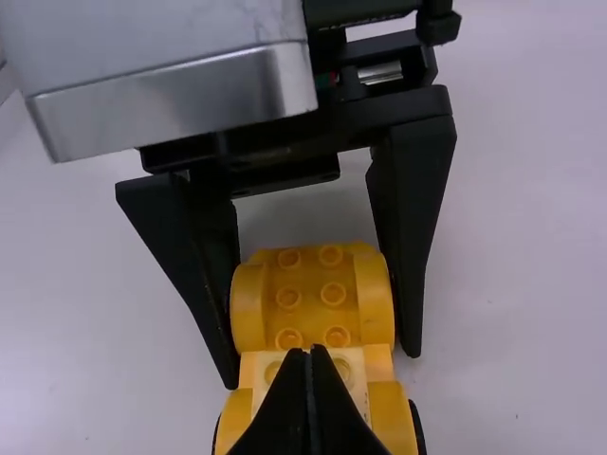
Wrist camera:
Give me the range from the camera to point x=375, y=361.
The camera is 11 cm from point x=375, y=361.
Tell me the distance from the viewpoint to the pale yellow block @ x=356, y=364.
It's roughly 11 cm from the lens.
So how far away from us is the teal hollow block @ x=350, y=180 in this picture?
There isn't a teal hollow block in this view.
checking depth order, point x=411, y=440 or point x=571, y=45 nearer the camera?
Pretty sure it's point x=411, y=440.
